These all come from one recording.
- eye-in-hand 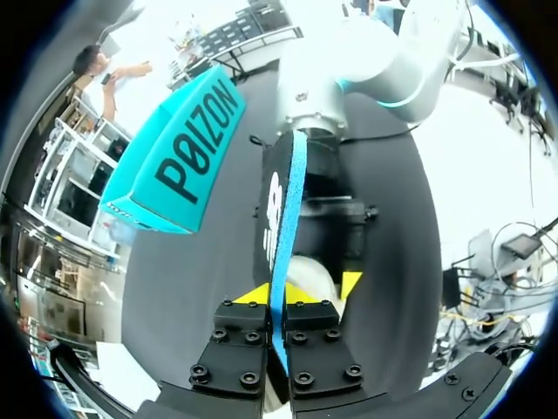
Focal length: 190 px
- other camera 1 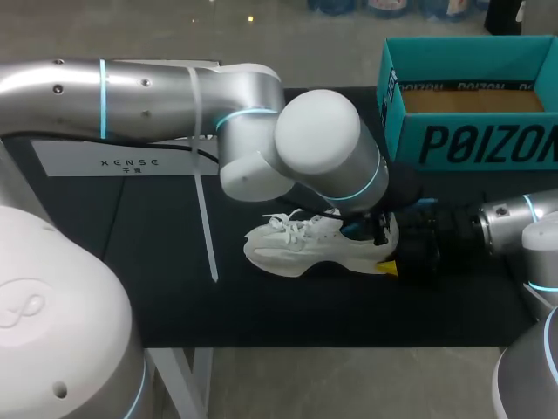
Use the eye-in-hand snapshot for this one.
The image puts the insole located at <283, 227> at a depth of 8.5 centimetres.
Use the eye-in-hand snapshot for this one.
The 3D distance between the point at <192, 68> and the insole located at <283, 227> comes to 245.0 centimetres.
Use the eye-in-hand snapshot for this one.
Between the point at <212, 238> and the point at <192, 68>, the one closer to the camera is the point at <212, 238>.
